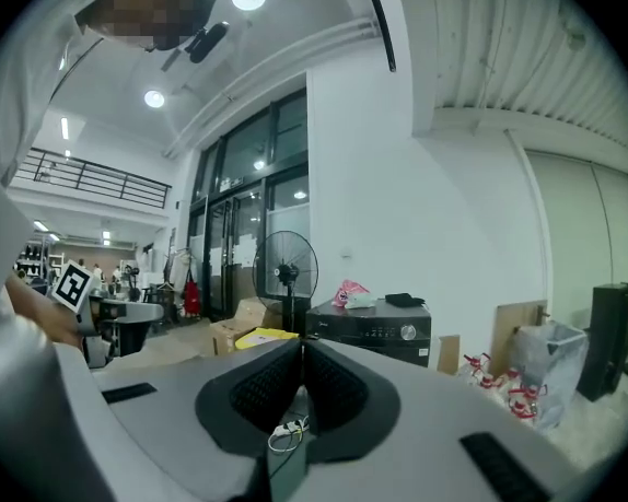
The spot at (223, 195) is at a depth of 294.7 cm.
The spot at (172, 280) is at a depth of 261.7 cm.
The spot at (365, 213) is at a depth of 153.2 cm.
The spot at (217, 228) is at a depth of 303.1 cm.
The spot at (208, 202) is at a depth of 319.7 cm.
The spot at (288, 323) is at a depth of 198.6 cm.
